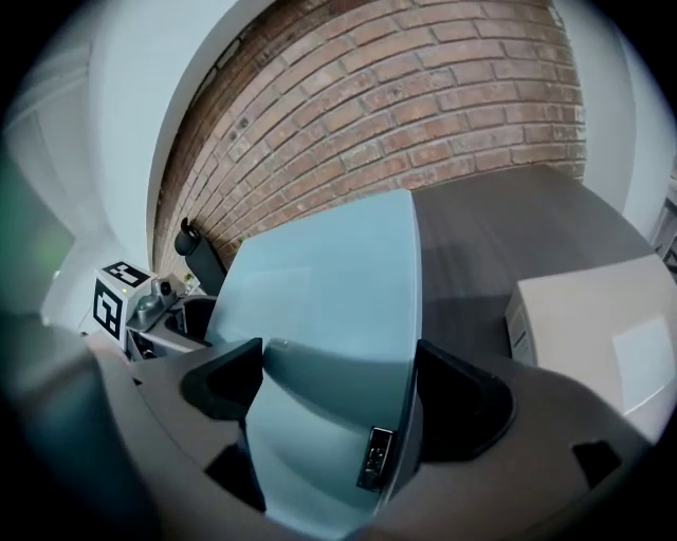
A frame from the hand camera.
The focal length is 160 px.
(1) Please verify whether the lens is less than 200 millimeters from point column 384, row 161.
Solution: No
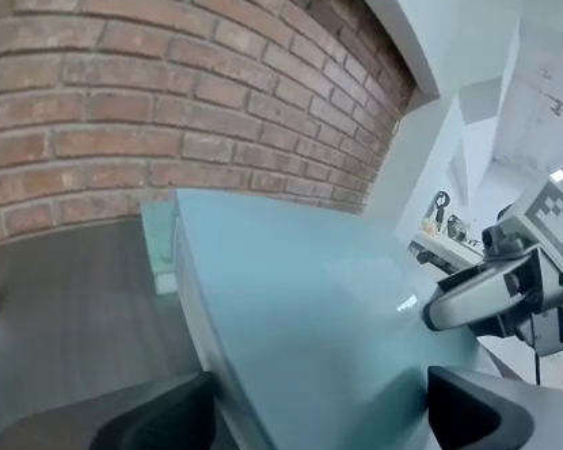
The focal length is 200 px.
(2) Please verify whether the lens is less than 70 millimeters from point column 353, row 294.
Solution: No
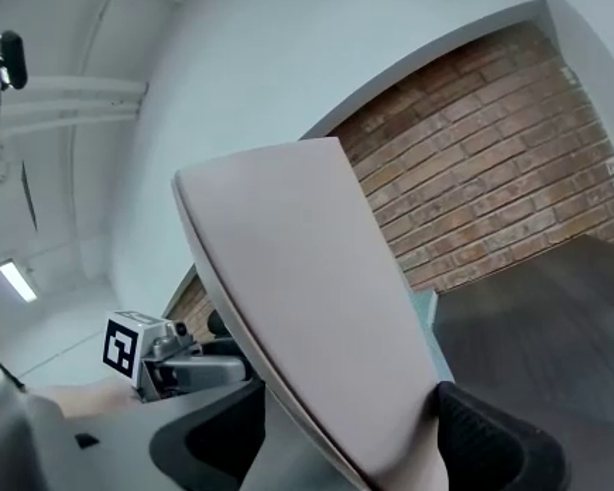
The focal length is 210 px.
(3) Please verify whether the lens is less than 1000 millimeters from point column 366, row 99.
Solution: Yes
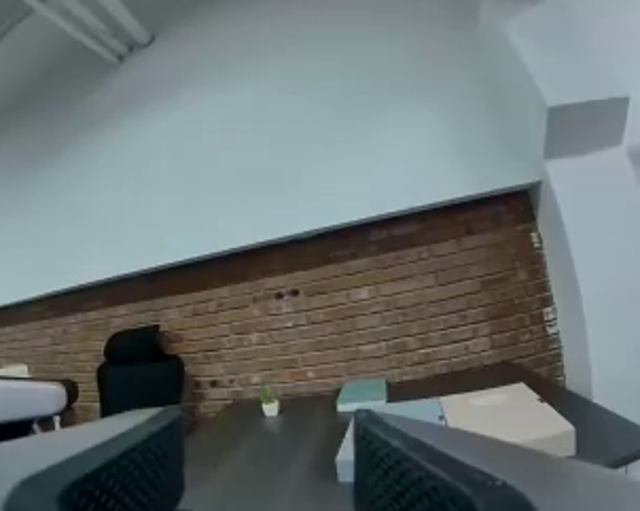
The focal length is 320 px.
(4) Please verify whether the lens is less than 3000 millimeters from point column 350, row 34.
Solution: Yes
